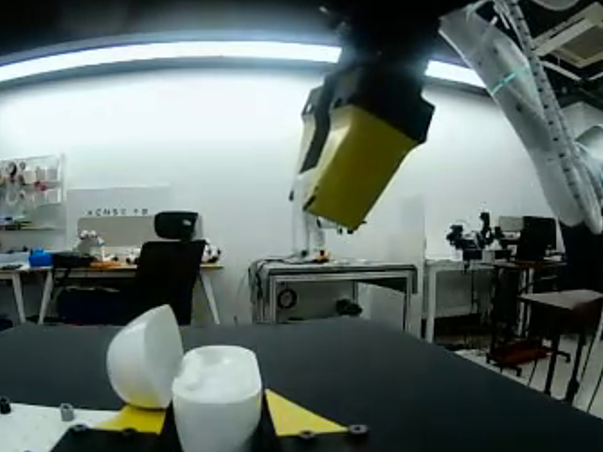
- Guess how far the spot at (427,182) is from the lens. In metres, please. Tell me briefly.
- 3.43m from the camera.
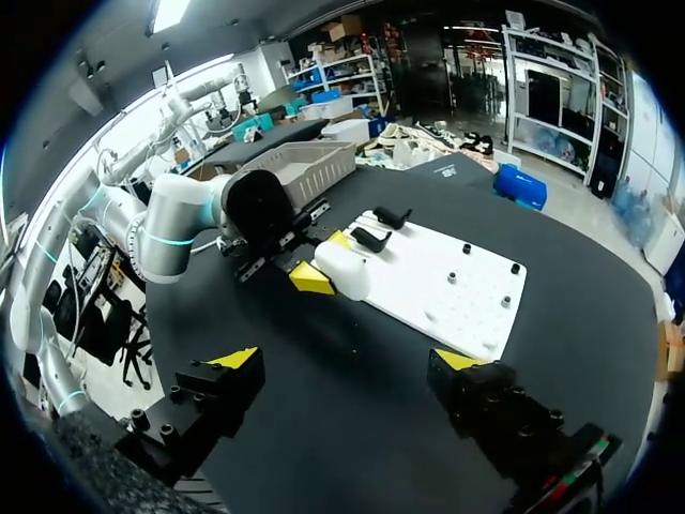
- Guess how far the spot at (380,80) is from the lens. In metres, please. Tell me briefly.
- 2.53m from the camera.
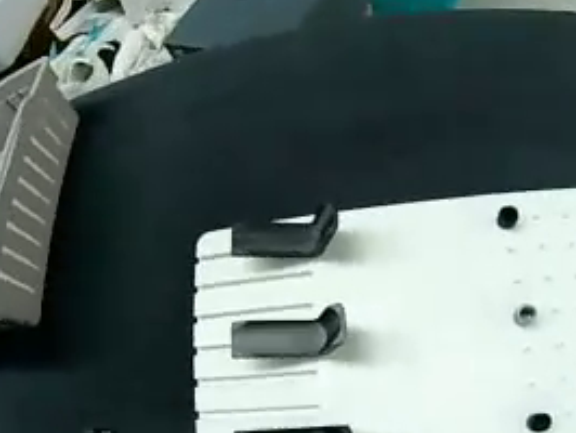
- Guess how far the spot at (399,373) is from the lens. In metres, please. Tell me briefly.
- 0.24m from the camera.
